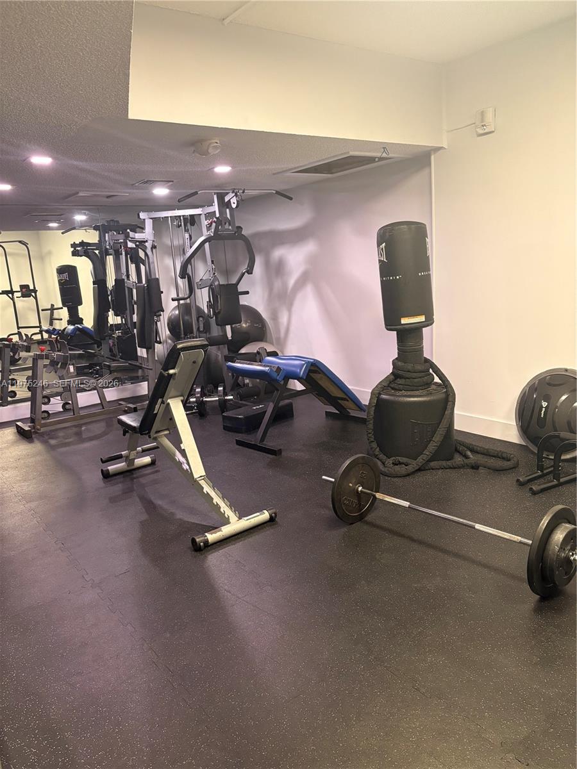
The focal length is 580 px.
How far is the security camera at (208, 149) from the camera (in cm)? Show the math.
Endpoints: (193, 150), (220, 147)
Real size ≈ 17.9 cm
Apparent size = √((220 - 193)² + (150 - 147)²) = 27 px
Depth = focal length · real size / apparent size = 580 · 17.9 / 27 = 384.5 cm
